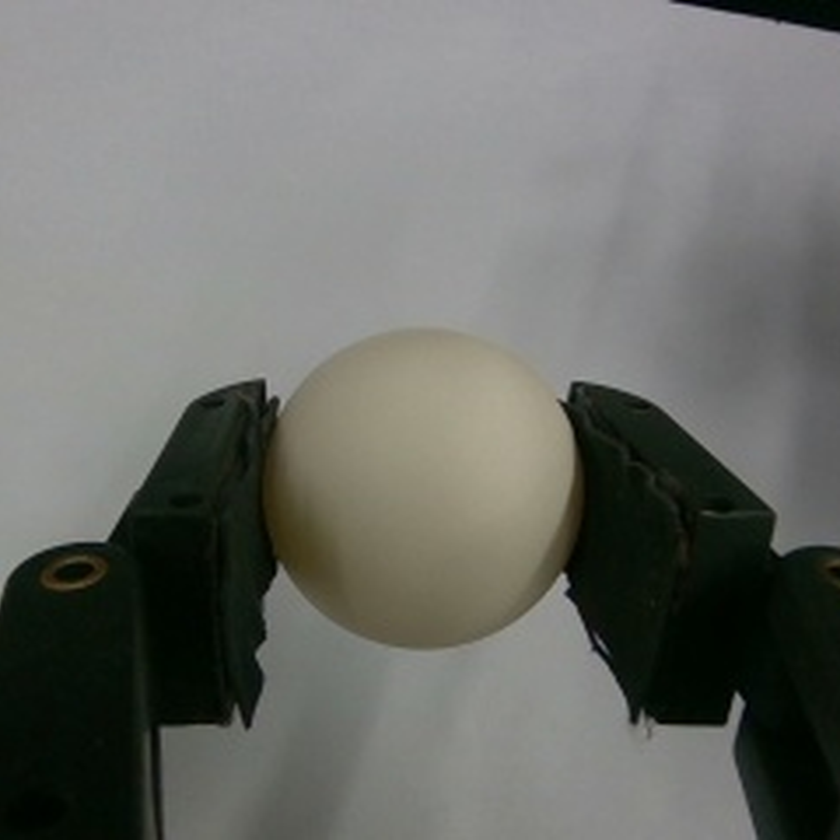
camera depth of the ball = 7.2 cm.
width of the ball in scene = 3.3 cm.
